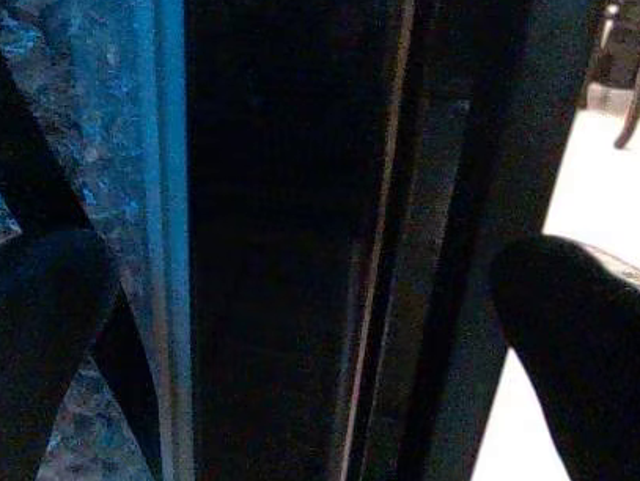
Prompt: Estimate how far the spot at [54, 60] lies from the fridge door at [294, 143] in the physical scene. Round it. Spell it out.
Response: Four centimetres.

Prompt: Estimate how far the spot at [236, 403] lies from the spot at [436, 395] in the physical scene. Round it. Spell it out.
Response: Four centimetres.

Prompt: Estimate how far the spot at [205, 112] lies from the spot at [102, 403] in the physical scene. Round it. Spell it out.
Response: Seven centimetres.

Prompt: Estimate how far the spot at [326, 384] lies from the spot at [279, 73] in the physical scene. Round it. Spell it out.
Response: Seven centimetres.

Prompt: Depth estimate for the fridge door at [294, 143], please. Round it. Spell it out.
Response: Nine centimetres.

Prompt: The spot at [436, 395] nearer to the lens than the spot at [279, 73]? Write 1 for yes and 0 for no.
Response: 0

